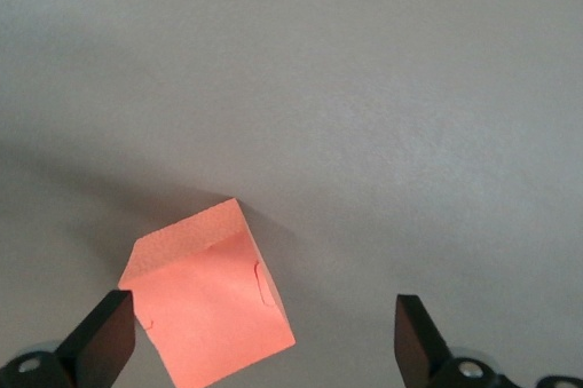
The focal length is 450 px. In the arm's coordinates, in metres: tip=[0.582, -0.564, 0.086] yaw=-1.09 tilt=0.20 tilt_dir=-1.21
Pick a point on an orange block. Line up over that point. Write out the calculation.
Orange block: pixel (210, 301)
Where the gripper would land: (255, 284)
Offset right in the image ≈ -0.020 m
Offset up in the image ≈ -0.006 m
Image right, in the arm's axes = (cos(yaw), sin(yaw)) = (cos(-1.09), sin(-1.09)) = (0.462, -0.887)
Image up, in the arm's axes = (-sin(yaw), cos(yaw)) = (0.887, 0.462)
Move = offset right * image right + offset up * image up = -0.020 * (0.462, -0.887) + (-0.006) * (0.887, 0.462) = (-0.015, 0.015) m
Target = tip + move = (0.582, -0.564) + (-0.015, 0.015) = (0.567, -0.549) m
Length of the move = sqrt((-0.015)^2 + 0.015^2) = 0.021 m
Lined up before the move (within 0.02 m)? 0.021 >= 0.02, so no
